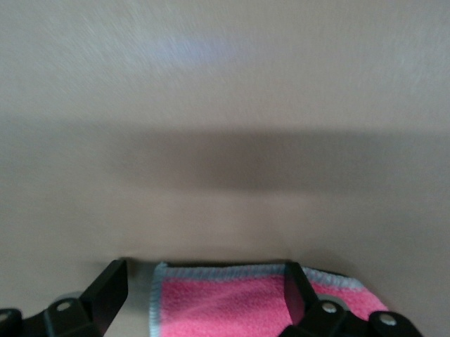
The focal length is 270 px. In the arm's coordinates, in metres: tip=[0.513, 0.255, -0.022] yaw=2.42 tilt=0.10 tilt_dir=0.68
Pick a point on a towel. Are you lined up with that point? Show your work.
Towel: pixel (232, 302)
Going straight down, the gripper lands at: (208, 268)
Gap right in the image ≈ 0.014 m
Gap up in the image ≈ -0.008 m
Image right, in the arm's axes = (cos(yaw), sin(yaw)) = (cos(2.42), sin(2.42)) = (-0.751, 0.661)
Image up, in the arm's axes = (-sin(yaw), cos(yaw)) = (-0.661, -0.751)
Move = gap right * image right + gap up * image up = 0.014 * (-0.751, 0.661) + (-0.008) * (-0.661, -0.751) = (-0.005, 0.015) m
Target = tip + move = (0.513, 0.255) + (-0.005, 0.015) = (0.508, 0.270) m
Length of the move = sqrt((-0.005)^2 + 0.015^2) = 0.016 m
Lined up (within 0.02 m)? 0.016 < 0.02, so yes
